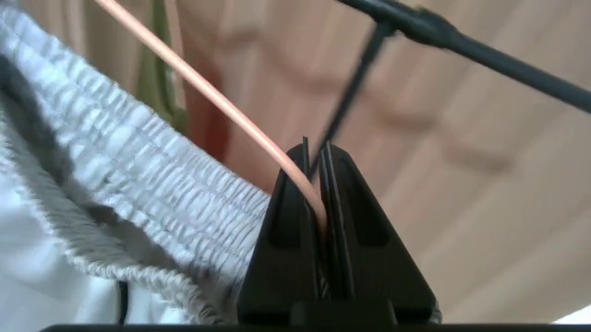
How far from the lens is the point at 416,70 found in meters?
0.498

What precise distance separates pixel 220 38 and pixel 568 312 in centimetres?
111.0

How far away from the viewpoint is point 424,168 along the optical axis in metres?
0.631

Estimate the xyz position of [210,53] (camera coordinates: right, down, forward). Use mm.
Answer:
(-149, -202, 527)

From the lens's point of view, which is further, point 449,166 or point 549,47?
point 449,166

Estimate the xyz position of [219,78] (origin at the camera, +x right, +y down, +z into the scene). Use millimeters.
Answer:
(-140, -165, 557)

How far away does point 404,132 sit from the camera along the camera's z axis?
0.579 meters

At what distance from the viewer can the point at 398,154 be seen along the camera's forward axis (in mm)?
616

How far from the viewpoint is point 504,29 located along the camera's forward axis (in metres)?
0.438

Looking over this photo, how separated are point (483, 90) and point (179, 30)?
1.738 ft

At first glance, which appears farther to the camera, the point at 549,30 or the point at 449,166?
the point at 449,166

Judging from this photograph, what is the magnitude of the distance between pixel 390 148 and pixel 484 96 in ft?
0.606

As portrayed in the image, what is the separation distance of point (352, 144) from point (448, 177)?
225mm

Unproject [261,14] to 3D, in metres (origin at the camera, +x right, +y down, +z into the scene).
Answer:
(-0.051, -0.242, 0.471)

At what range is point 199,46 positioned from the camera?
0.522 metres

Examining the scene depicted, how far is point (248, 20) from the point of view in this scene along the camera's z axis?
1.575ft

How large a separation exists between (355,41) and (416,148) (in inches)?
10.05

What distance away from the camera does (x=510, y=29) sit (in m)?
0.437

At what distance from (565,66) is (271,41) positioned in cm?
46.4

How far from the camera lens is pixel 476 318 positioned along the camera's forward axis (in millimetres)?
969
